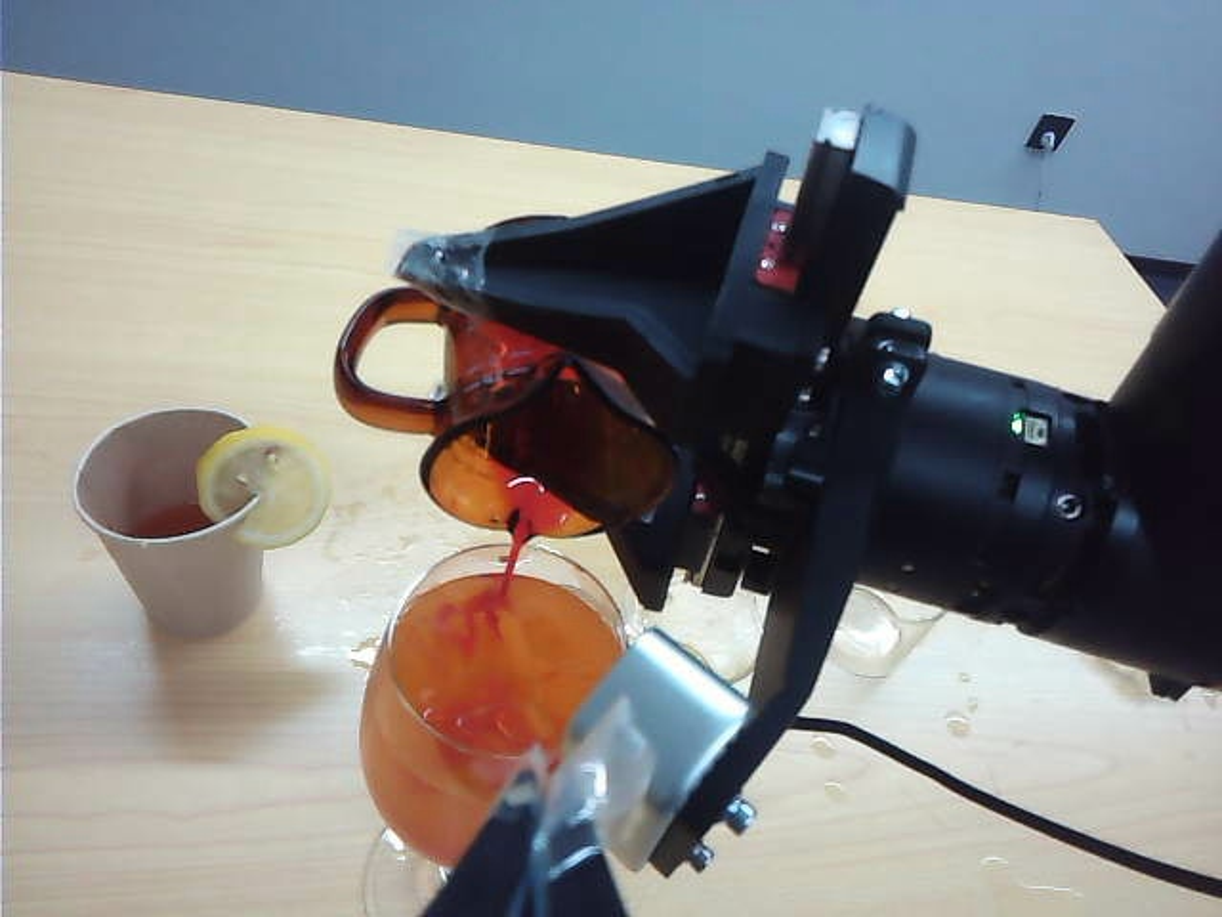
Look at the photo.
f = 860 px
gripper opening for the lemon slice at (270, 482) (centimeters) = 5
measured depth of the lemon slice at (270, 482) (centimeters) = 37
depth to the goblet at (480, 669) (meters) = 0.24
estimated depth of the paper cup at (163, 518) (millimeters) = 415
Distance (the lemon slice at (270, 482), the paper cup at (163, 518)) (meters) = 0.09
